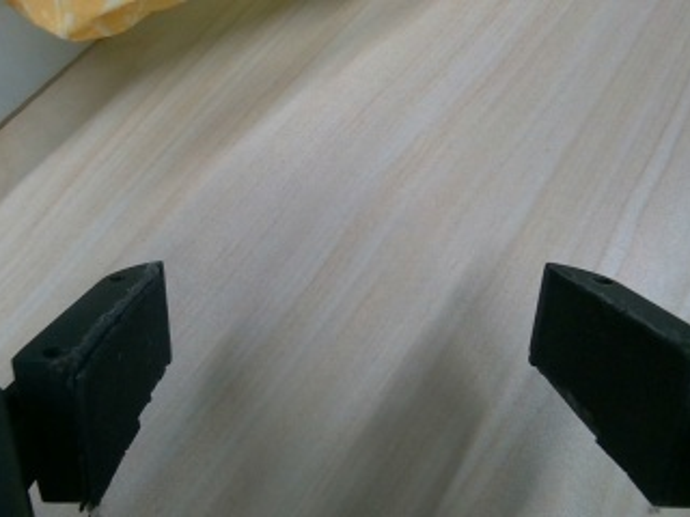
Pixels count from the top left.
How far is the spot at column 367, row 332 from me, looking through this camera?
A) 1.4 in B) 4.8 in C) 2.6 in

B)

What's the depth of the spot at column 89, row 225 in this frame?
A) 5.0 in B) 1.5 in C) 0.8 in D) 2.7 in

A)

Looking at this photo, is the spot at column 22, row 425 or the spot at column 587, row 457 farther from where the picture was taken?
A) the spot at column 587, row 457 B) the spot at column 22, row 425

A)

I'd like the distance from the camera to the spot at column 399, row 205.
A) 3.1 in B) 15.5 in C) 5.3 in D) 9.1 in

C)

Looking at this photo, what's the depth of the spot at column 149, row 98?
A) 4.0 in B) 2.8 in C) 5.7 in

C)

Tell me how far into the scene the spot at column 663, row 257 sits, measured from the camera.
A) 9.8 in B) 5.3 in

B)

